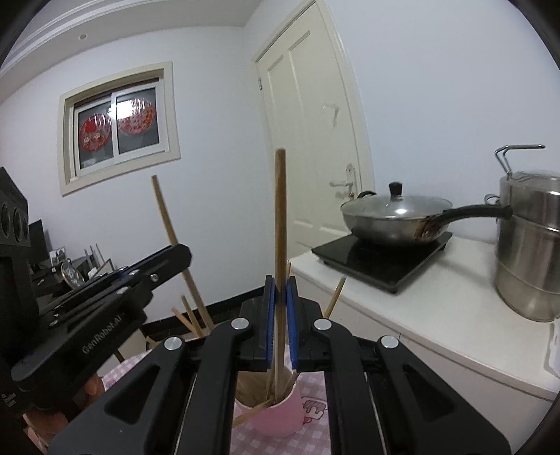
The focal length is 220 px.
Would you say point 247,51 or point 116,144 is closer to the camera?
point 116,144

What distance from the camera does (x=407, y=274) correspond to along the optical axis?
1.216ft

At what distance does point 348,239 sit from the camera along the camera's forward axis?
0.607 meters

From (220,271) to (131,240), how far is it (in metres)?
0.736

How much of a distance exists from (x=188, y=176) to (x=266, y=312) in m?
1.540

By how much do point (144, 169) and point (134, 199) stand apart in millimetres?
224

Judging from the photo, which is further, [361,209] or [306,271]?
[306,271]

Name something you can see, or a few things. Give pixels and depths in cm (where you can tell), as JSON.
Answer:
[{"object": "lidded wok", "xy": [395, 217], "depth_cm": 40.2}, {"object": "induction hob", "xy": [381, 259], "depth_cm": 45.9}, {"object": "white counter", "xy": [420, 308], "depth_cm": 31.4}, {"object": "steel steamer pot", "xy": [528, 245]}]

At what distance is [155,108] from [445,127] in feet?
5.885

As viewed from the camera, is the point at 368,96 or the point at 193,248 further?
the point at 193,248

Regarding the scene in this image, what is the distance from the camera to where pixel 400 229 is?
0.407m

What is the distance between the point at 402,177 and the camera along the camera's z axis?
2.319 ft

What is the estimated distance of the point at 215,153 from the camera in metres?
1.480

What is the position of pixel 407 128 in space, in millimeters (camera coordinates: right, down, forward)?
(461, -360, 615)

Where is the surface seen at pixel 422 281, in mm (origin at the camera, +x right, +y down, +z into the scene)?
(317, 115, 389)

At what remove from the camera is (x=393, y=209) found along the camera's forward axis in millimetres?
462

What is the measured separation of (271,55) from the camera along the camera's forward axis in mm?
1184

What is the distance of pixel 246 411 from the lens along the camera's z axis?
0.171 m
